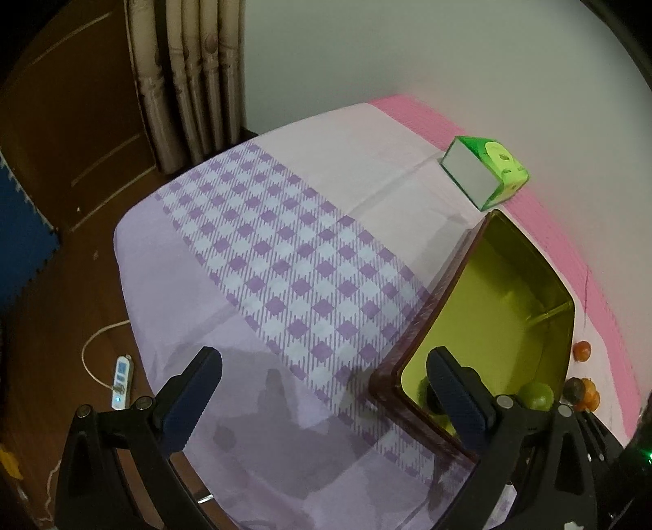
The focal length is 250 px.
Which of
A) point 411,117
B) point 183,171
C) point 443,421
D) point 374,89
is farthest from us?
point 183,171

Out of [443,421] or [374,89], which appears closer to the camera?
[443,421]

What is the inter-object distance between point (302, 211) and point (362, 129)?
0.655ft

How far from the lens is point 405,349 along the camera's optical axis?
0.157m

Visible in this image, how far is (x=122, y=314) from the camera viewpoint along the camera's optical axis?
0.639 metres

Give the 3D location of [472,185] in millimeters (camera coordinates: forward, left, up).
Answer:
(289, -206, 127)

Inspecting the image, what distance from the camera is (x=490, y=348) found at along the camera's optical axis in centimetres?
20.7

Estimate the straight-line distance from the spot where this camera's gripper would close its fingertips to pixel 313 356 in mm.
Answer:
58

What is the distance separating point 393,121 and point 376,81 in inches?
8.79

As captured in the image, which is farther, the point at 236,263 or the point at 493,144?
the point at 493,144

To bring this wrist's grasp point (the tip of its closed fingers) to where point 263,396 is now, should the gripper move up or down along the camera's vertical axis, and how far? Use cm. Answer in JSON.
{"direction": "down", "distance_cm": 5.1}

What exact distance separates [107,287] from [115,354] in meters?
0.253

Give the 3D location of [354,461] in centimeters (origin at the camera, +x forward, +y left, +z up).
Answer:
(15.2, -2.3, -13.9)

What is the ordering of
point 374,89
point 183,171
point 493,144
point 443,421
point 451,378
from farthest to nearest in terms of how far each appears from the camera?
1. point 183,171
2. point 374,89
3. point 493,144
4. point 443,421
5. point 451,378

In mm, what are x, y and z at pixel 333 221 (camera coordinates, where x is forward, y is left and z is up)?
(240, -9, 53)

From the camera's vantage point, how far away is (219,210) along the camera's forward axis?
22.9 cm

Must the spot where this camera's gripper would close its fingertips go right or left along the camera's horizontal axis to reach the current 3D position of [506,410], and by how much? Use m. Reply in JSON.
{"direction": "right", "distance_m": 0.061}

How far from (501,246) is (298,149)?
0.922ft

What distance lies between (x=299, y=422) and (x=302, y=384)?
30mm

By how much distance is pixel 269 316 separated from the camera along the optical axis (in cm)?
19.2

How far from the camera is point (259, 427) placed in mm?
154

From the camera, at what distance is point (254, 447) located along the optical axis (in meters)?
0.146

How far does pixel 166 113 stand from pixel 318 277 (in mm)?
923

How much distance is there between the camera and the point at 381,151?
0.310m

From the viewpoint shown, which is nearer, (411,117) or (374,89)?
(411,117)

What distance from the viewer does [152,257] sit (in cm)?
19.5

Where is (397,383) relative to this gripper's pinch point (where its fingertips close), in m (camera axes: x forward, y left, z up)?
(0.007, -0.044, -0.029)
